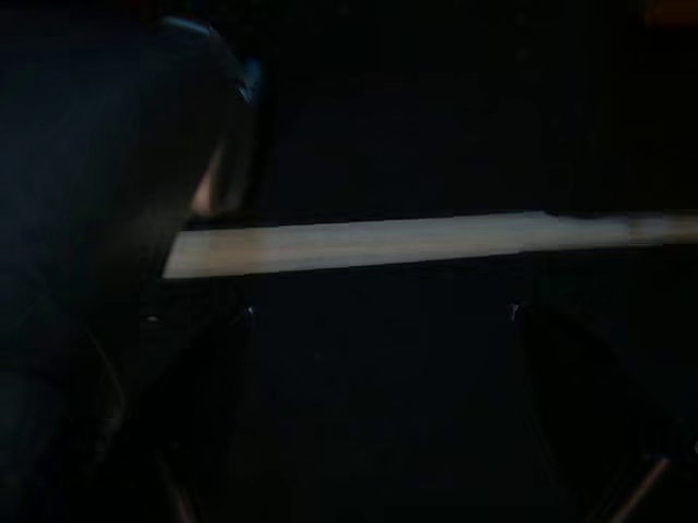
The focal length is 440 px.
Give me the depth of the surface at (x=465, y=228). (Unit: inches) About 22.7 in.
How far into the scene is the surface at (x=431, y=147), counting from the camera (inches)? About 21.7 in.
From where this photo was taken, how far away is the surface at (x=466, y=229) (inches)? About 22.7 in.
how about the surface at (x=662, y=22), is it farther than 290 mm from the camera Yes.
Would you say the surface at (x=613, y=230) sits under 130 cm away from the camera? Yes.
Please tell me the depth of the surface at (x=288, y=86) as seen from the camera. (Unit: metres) About 0.521 m.
